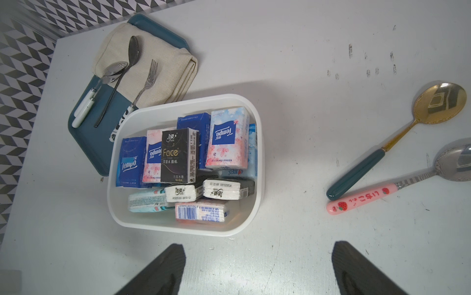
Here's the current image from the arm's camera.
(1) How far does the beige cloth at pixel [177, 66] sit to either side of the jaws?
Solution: Left: 5.2 in
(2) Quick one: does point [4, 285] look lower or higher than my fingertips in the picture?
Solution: Lower
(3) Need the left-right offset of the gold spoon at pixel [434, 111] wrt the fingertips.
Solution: Right: 8.7 in
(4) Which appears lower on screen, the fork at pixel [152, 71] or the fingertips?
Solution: The fingertips
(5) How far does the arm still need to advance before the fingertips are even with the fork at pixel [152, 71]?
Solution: Approximately 11.8 in
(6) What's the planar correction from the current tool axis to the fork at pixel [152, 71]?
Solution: Left: 7.5 in and up: 3.0 in
